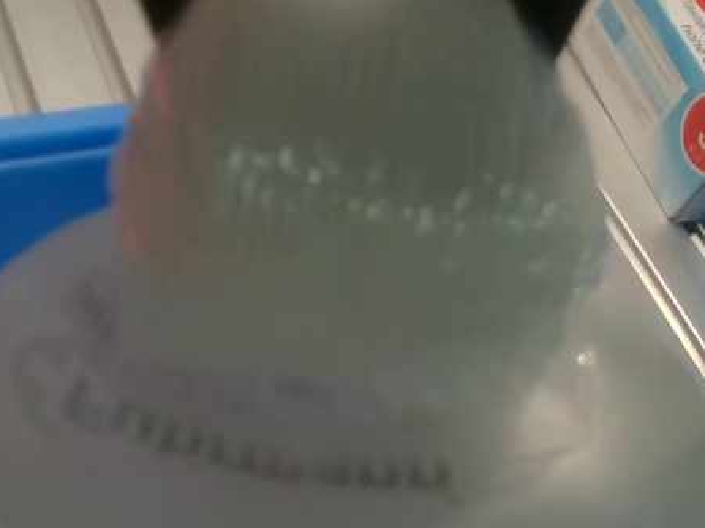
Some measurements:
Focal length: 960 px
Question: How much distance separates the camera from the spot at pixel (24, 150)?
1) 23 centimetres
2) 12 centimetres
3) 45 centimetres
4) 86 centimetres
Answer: 1

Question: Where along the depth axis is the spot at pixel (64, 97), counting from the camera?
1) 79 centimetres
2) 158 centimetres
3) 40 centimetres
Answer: 3

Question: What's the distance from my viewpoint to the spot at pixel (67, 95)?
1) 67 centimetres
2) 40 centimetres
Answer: 2

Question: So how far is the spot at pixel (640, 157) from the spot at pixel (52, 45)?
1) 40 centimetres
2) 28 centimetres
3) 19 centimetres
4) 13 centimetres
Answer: 2

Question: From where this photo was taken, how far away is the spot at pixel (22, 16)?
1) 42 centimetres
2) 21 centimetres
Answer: 1

